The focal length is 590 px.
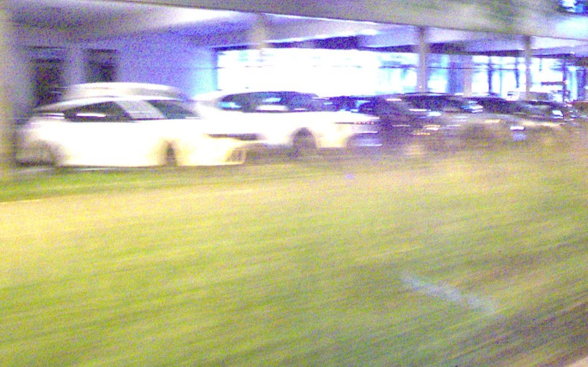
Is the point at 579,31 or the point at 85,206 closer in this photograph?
the point at 85,206

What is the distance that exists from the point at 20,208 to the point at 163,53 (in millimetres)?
21263

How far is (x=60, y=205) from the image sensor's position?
713 centimetres

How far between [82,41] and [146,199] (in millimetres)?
19515

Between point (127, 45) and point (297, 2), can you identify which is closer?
point (297, 2)

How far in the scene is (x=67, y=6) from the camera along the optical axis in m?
17.7

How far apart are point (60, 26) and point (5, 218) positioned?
65.3 ft

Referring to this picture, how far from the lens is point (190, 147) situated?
891 centimetres

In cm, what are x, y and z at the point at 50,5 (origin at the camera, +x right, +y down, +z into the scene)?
(-697, -497, 1729)

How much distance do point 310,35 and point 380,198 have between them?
15126 millimetres

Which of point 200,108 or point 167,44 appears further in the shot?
point 167,44

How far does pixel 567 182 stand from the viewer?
5271 mm

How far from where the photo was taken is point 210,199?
7.69 m

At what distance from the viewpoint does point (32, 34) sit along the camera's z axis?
2361cm

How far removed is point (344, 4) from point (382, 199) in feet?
30.4

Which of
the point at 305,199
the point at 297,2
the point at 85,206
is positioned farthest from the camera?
the point at 297,2

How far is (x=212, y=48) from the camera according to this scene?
28618mm

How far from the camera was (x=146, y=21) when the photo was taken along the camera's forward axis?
18857mm

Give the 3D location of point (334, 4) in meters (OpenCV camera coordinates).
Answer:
(1.10, -4.66, 15.50)

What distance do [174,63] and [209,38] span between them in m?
1.99

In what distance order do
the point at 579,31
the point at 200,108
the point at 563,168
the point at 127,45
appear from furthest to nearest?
the point at 127,45 > the point at 579,31 > the point at 200,108 > the point at 563,168

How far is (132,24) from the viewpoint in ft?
64.5

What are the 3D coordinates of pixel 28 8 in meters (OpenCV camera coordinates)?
(-7.84, -5.06, 17.96)
